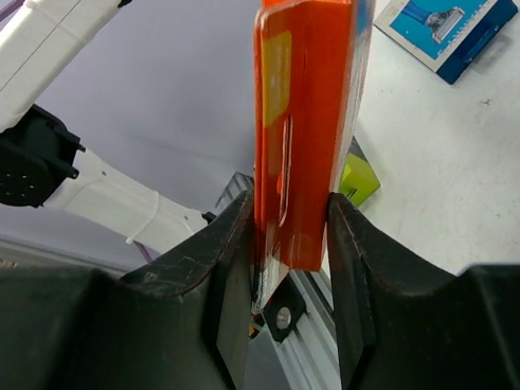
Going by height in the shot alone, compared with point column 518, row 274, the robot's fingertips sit higher.
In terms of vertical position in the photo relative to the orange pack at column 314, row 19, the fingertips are further down.
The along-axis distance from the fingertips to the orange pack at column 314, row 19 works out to 0.8 centimetres.
